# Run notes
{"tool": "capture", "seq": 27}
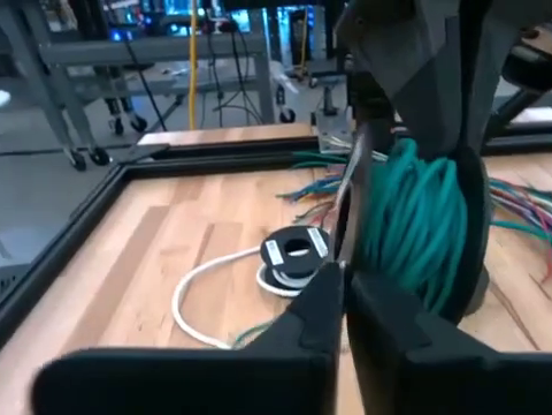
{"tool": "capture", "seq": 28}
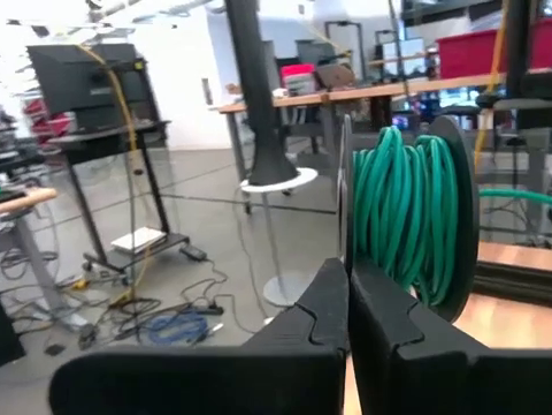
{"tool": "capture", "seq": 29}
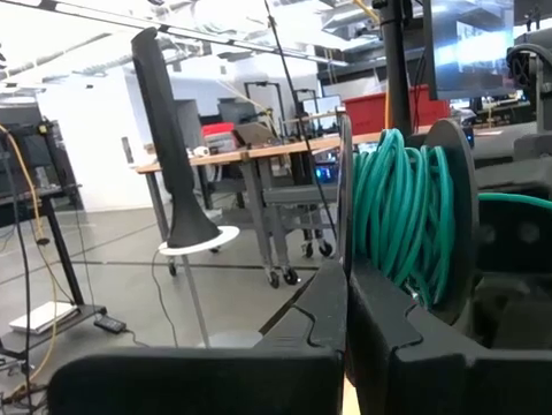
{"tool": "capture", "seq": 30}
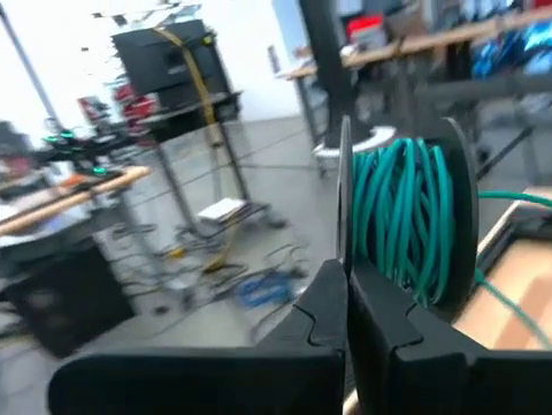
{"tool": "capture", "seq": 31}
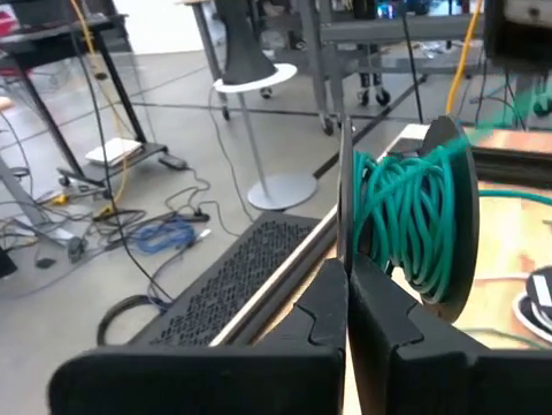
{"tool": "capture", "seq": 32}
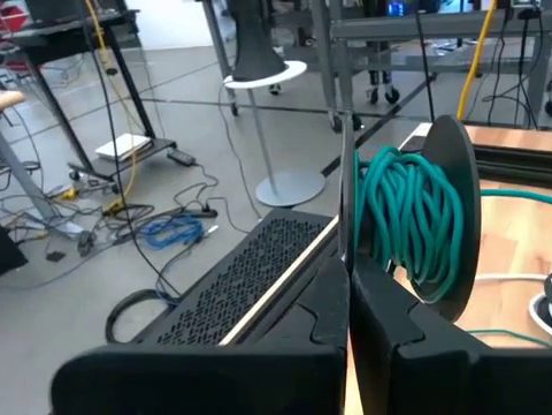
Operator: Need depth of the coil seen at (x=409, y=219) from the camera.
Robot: 10.9 cm
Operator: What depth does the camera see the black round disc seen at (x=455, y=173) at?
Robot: 10.8 cm
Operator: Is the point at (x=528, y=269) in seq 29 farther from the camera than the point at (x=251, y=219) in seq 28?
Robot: No
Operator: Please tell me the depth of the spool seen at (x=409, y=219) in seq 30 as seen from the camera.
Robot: 10.3 cm
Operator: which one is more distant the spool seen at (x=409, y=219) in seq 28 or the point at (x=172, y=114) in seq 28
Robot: The point at (x=172, y=114) in seq 28
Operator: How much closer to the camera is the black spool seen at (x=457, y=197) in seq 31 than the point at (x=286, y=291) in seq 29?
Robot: 248.5 cm
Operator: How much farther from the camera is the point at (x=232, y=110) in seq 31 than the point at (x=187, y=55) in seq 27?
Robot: 148.1 cm
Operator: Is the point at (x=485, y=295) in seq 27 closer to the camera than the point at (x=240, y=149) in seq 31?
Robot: Yes
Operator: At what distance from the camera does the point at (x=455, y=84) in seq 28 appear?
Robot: 176.3 cm
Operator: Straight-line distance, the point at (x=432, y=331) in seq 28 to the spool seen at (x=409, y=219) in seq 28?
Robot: 5.3 cm
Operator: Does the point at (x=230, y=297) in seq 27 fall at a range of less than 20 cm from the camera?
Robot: No
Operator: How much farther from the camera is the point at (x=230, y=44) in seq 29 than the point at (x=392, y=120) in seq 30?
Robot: 276.7 cm
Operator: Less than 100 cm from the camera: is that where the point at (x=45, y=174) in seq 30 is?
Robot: No
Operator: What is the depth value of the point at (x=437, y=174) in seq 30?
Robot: 10.6 cm
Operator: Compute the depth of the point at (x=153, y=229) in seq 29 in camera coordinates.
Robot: 503.4 cm
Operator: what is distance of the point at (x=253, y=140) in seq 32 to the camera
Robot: 279.8 cm
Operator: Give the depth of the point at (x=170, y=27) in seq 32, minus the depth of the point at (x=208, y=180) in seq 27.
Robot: 492.4 cm
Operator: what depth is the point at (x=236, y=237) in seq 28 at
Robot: 296.1 cm
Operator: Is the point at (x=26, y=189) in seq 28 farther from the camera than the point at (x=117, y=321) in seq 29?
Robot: No
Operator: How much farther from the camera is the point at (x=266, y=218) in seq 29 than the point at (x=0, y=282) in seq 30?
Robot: 75.8 cm
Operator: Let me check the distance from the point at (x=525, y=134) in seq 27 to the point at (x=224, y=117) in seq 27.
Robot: 224.8 cm
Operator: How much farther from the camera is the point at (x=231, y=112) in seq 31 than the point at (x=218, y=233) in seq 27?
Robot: 303.1 cm
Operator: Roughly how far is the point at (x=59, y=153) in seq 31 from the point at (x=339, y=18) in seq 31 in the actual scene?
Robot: 252.5 cm
